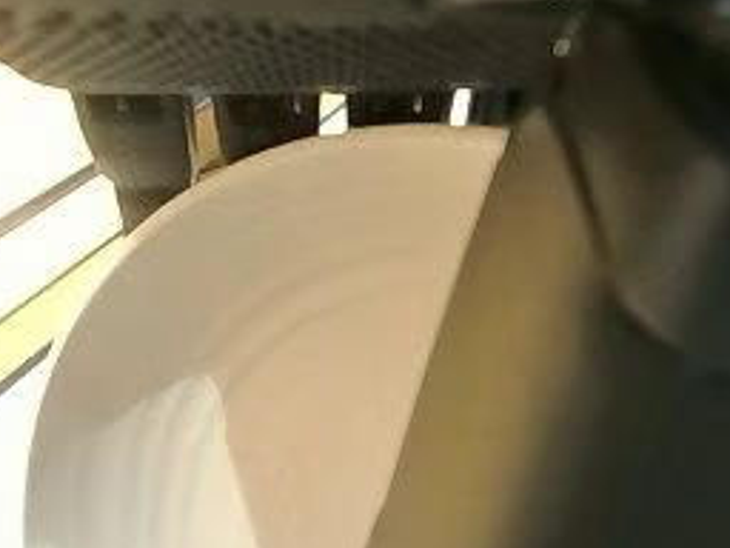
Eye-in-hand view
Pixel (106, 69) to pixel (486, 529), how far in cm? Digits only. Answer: 5.2
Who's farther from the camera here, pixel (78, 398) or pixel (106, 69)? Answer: pixel (78, 398)
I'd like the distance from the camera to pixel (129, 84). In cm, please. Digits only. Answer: 8.5
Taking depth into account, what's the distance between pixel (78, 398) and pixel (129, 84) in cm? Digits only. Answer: 9.3
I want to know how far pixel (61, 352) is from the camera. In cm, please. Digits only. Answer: 15.8
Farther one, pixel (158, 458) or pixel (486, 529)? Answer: pixel (158, 458)
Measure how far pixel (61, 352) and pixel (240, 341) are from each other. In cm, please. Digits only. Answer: 3.2
